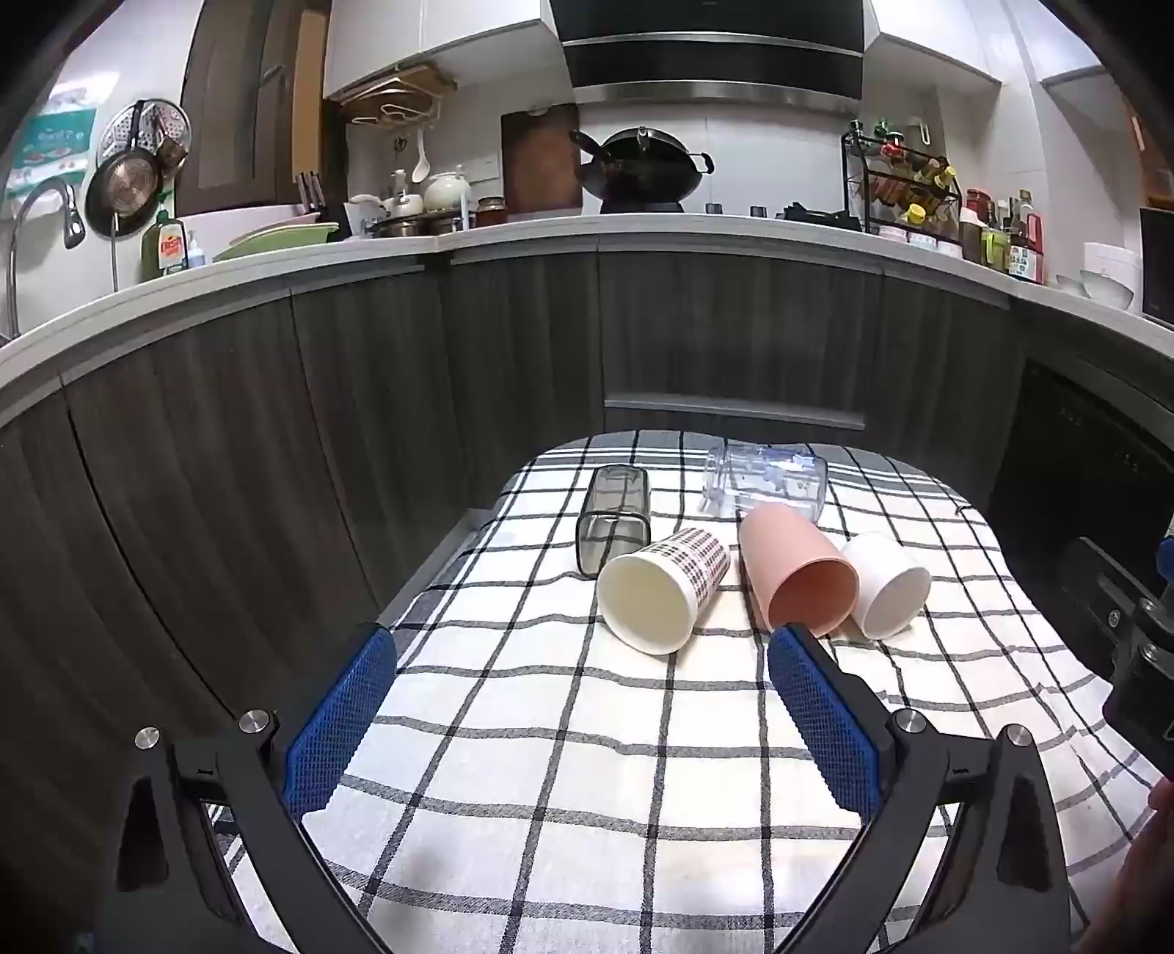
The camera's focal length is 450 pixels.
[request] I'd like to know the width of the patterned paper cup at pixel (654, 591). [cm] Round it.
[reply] 7cm
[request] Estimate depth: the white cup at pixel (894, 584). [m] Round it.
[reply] 0.25m
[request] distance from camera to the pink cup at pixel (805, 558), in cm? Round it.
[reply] 26cm
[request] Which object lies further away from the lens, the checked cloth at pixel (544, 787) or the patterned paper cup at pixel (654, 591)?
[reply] The patterned paper cup
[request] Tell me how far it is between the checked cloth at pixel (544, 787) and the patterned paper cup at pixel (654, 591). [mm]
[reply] 136mm
